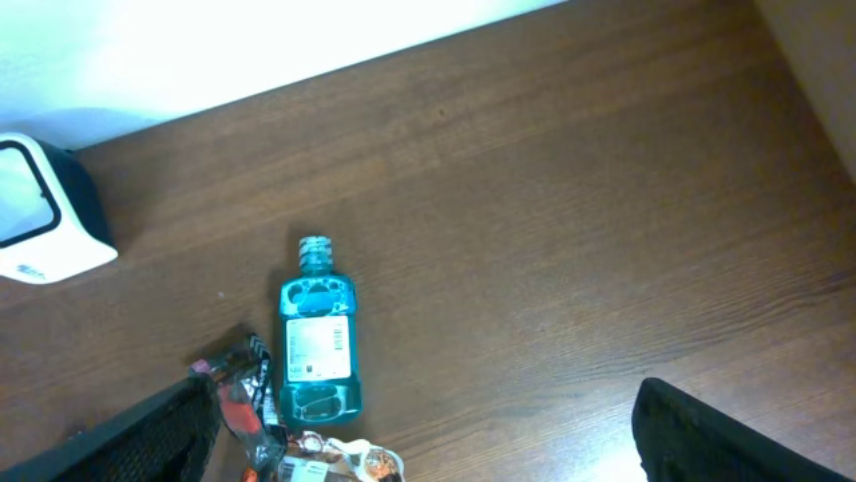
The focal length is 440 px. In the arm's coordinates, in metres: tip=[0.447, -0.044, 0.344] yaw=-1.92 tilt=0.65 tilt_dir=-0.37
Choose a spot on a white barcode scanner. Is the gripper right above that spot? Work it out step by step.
White barcode scanner: at (55, 233)
Where the gripper would land: (420, 351)
Error right in the image ≈ -0.333 m
Error up in the image ≈ 0.103 m
Image right, in the arm's axes = (cos(yaw), sin(yaw)) = (cos(-1.92), sin(-1.92)) = (-0.342, -0.940)
Image up, in the arm's axes = (-sin(yaw), cos(yaw)) = (0.940, -0.342)
Move = error right × image right + error up × image up = -0.333 × (-0.342, -0.940) + 0.103 × (0.940, -0.342) = (0.211, 0.278) m
Target = tip + move = (0.447, -0.044) + (0.211, 0.278) = (0.658, 0.234) m
Distance to move = √(0.211² + 0.278²) = 0.349 m
Lined up (within 0.02 m)? 0.349 ≥ 0.02, so no
